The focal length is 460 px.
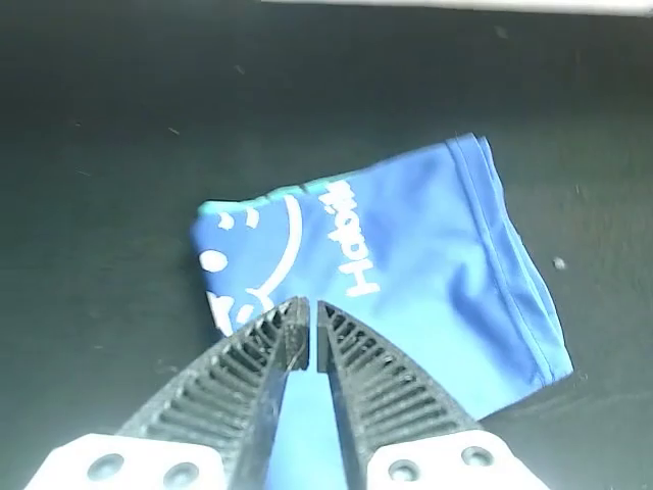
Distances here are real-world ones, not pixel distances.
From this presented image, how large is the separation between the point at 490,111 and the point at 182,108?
217 millimetres

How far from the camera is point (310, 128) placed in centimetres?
31.4

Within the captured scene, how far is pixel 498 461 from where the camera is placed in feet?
0.248

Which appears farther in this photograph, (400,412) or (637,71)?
(637,71)

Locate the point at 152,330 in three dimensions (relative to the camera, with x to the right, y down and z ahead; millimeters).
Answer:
(-109, 50, 270)

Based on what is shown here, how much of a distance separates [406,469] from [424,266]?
19.8cm

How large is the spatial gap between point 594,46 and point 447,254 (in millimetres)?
235

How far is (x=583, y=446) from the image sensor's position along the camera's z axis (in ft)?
0.953

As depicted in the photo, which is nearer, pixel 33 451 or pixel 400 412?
pixel 400 412

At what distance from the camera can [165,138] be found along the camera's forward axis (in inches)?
11.71

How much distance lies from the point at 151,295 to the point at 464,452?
0.237 m

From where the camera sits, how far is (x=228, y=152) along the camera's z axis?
0.301 m

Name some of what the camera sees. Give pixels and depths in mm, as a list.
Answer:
- blue shirt (408, 265): 268 mm

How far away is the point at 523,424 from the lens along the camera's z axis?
290mm

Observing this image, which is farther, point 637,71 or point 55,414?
point 637,71

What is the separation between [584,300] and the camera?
314mm

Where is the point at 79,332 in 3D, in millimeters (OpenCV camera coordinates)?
(-148, 50, 264)

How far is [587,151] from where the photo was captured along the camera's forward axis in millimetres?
342
